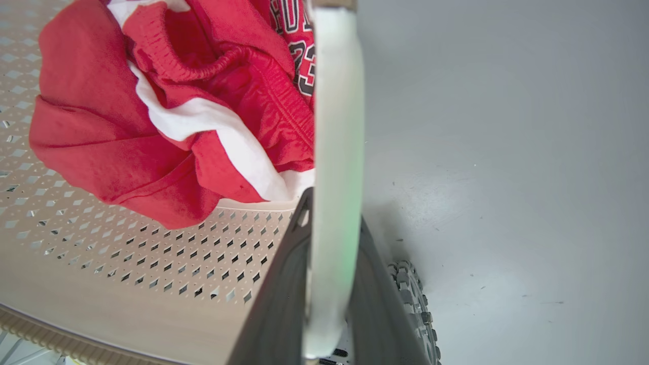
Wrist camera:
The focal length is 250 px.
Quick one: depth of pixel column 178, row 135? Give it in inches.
6.3 inches

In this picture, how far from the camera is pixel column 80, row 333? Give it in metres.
0.140 metres

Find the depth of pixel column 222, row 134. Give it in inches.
6.2 inches

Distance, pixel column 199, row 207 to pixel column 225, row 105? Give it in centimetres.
9.1 centimetres

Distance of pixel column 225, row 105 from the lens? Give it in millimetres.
155 millimetres

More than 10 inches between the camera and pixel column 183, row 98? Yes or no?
no

